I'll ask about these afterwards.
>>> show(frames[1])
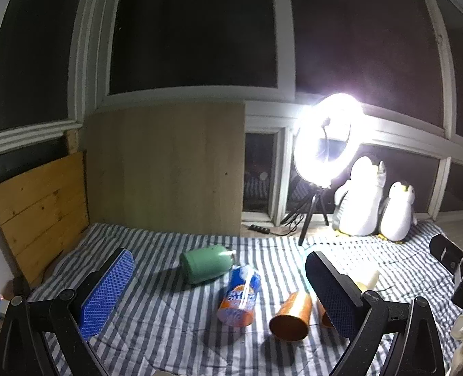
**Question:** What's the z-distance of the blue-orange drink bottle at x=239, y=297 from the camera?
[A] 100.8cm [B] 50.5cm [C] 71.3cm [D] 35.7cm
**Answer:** D

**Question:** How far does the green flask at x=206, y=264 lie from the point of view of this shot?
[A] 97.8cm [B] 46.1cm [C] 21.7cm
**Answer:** B

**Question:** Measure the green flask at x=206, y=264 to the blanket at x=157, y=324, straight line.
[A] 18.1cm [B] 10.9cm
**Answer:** A

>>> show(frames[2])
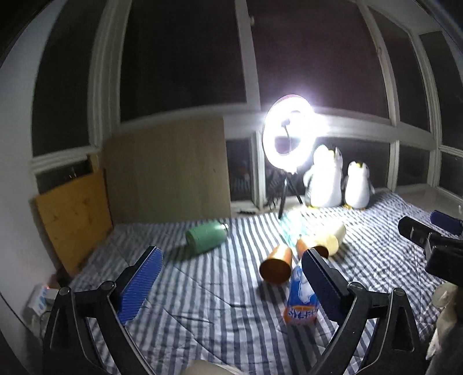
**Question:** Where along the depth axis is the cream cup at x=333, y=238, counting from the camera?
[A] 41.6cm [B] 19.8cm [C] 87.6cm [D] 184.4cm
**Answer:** A

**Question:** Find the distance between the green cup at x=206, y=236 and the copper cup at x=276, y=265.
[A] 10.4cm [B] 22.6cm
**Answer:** B

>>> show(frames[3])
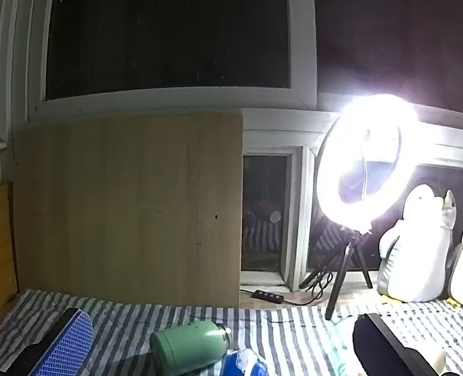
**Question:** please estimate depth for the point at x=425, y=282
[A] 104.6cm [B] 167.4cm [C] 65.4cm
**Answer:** C

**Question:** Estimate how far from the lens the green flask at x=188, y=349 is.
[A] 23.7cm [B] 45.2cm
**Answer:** B

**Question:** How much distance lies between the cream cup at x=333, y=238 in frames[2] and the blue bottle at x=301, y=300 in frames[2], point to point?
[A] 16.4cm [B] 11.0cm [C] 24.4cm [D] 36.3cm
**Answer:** C

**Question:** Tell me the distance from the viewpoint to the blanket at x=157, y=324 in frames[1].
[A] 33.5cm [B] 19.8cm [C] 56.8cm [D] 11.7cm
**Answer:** A

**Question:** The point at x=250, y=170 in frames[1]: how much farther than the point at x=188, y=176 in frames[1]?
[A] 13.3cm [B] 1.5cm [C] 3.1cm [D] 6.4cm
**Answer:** A

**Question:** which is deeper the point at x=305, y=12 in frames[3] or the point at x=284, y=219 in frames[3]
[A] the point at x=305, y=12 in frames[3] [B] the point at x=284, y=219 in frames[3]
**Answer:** B

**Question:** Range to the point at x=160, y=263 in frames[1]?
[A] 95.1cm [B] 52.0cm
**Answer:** B

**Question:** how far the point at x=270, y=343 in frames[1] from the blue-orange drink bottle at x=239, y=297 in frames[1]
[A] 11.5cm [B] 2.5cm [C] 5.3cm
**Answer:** A

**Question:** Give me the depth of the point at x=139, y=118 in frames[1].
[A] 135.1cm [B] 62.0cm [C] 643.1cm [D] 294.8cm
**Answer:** B

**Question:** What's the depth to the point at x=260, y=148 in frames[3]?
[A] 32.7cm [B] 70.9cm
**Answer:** B

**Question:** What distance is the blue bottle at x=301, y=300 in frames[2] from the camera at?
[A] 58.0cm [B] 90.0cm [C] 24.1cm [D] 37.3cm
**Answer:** C

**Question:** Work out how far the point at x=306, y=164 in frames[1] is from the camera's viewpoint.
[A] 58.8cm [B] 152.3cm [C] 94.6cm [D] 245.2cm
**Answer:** A

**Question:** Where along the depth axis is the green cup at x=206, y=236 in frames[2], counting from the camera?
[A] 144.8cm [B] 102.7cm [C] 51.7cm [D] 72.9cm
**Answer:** C

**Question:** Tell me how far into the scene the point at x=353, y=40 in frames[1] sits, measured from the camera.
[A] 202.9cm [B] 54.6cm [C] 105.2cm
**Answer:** B

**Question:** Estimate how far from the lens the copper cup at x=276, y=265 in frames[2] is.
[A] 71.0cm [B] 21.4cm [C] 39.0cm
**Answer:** C

